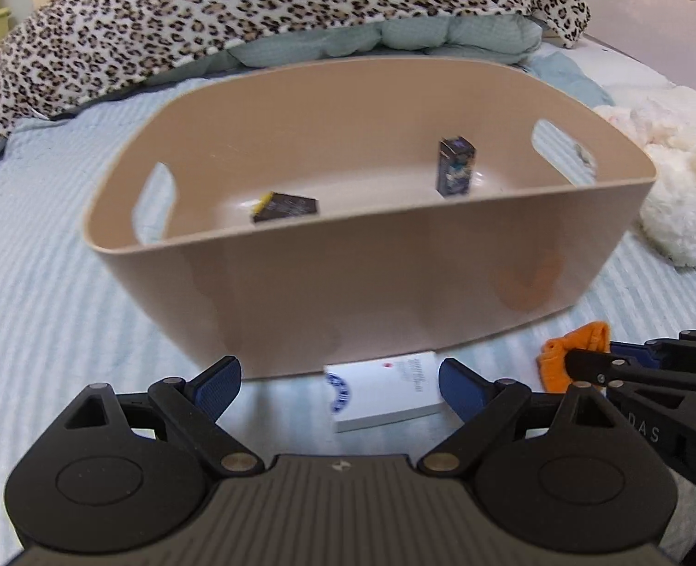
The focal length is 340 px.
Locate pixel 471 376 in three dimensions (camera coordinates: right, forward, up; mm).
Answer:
(43, 112, -33)

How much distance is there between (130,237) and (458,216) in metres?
0.148

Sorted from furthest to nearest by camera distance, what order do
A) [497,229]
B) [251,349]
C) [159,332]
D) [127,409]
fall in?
[159,332]
[251,349]
[497,229]
[127,409]

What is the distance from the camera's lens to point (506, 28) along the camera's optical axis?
0.504m

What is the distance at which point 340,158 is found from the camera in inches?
11.22

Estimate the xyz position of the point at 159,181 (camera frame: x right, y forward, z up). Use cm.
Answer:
(-19.5, 30.7, 10.5)

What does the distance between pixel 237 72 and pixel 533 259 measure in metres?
0.637

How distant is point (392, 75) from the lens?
24.1cm

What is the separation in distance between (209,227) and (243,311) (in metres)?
0.161

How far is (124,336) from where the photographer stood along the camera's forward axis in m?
0.196

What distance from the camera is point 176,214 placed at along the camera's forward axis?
0.210 m

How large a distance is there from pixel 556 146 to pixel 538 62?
392 mm

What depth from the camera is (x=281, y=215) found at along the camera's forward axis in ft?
0.769

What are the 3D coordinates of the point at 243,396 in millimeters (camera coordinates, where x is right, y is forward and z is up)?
(-57, 176, -62)

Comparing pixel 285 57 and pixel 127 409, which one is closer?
pixel 127 409

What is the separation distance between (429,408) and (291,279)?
101 mm

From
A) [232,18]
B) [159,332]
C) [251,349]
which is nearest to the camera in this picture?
[251,349]

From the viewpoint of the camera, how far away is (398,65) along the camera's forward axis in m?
0.236

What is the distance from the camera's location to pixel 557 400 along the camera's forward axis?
83mm

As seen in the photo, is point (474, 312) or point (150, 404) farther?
point (474, 312)

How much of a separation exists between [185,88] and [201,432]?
59.5 centimetres

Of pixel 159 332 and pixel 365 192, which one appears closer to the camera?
pixel 159 332

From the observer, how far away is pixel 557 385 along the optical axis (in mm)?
163
